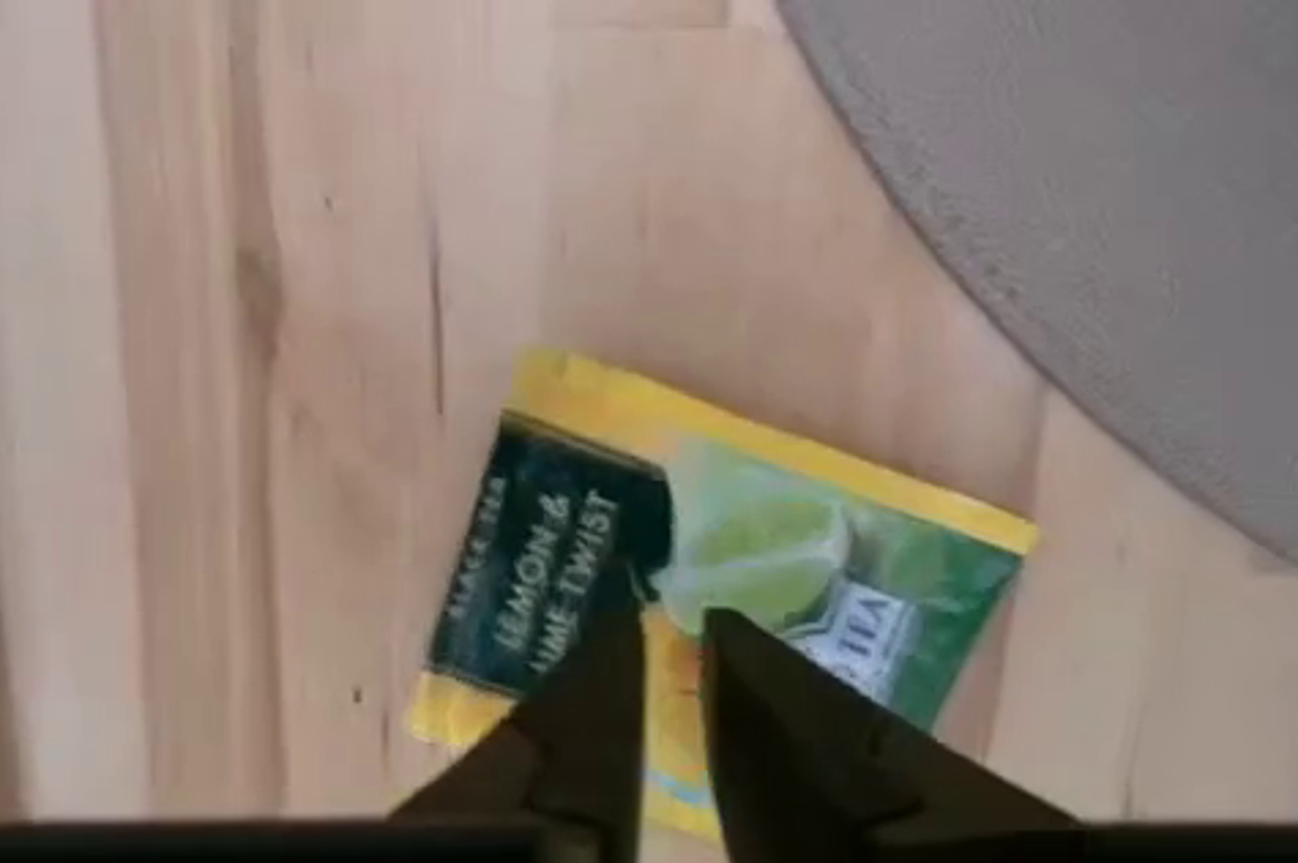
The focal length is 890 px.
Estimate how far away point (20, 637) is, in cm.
14.8
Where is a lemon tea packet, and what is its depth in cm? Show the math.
Location: (657, 503)
Opposite edges: (648, 814), (782, 433)
Apparent size = √((782 - 648)² + (814 - 433)²) = 404 px
Physical size ≈ 6.3 cm
Depth = focal length · physical size / apparent size = 890 · 6.3 / 404 = 13.9 cm
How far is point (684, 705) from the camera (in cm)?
13.4
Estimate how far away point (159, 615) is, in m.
0.14
